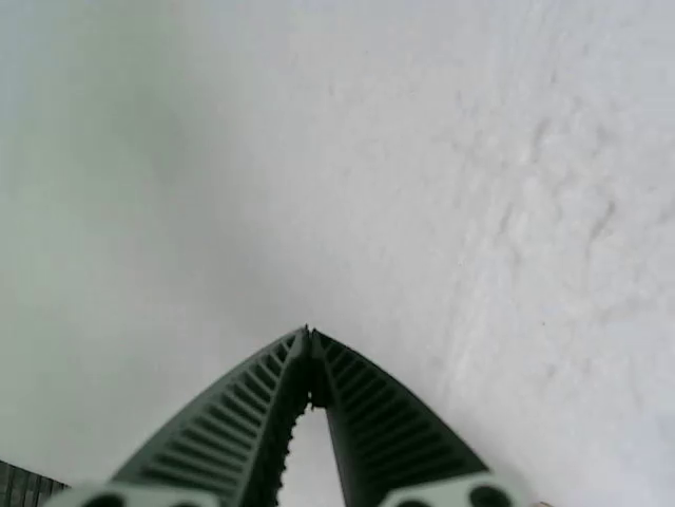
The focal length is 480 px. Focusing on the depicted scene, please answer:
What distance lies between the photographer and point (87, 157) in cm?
29.9

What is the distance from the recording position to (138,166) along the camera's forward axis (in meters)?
0.293

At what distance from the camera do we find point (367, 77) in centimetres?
26.3

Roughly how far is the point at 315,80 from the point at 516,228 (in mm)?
137

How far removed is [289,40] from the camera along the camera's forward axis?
0.884 feet

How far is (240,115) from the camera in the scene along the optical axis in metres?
0.278

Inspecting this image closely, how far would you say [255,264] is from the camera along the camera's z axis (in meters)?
0.283

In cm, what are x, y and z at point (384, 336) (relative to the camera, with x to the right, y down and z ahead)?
(2.6, 4.6, 27.1)

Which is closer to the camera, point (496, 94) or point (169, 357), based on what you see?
point (496, 94)

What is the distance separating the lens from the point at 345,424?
95mm

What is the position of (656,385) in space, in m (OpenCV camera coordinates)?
(0.163, 0.067, 0.246)

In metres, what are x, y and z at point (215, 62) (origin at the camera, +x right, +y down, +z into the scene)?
(-0.072, -0.112, 0.279)

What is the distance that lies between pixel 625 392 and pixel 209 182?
25.7 centimetres

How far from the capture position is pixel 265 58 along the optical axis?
0.273m

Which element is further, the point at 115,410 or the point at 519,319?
the point at 115,410

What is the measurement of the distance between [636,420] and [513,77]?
0.622 ft

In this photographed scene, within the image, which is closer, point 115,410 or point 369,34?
point 369,34

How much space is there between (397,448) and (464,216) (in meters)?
0.188

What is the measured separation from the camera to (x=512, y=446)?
0.262 m

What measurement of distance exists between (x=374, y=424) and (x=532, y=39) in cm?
22.8

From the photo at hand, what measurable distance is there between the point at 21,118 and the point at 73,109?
0.039 m
